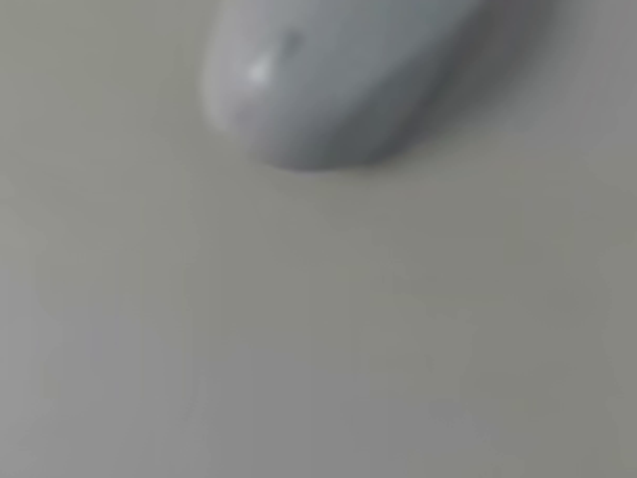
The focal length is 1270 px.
The depth at the spot at pixel (291, 435) is 371 mm.
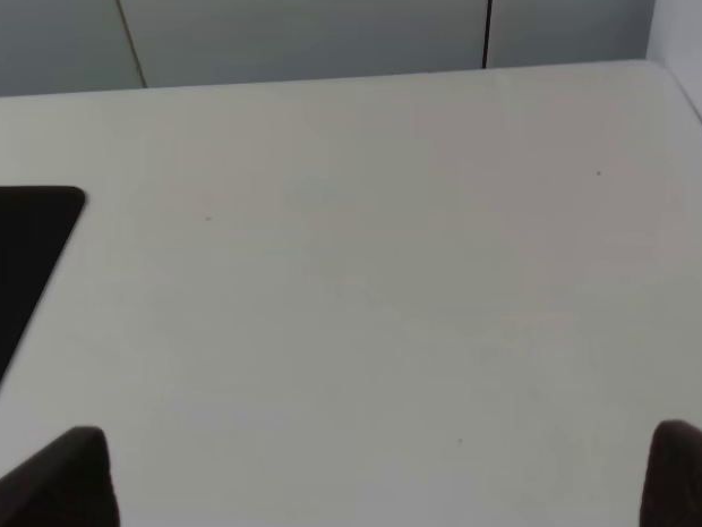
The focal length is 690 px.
The depth at the spot at pixel (375, 392) is 430 mm.
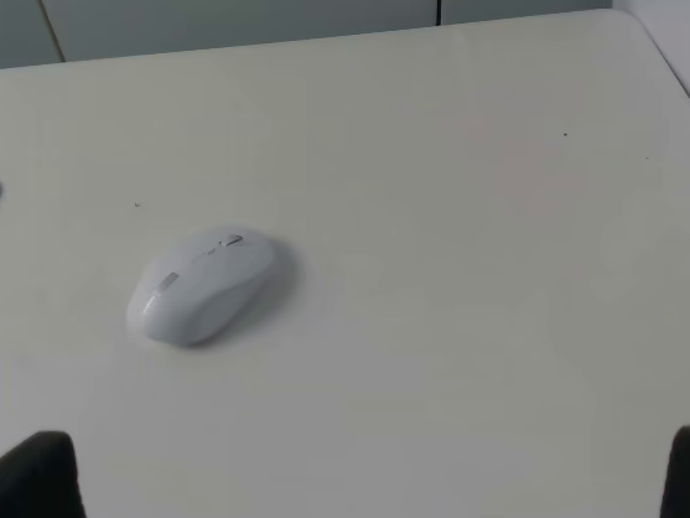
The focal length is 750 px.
The depth at the spot at pixel (480, 97) is 607 mm.
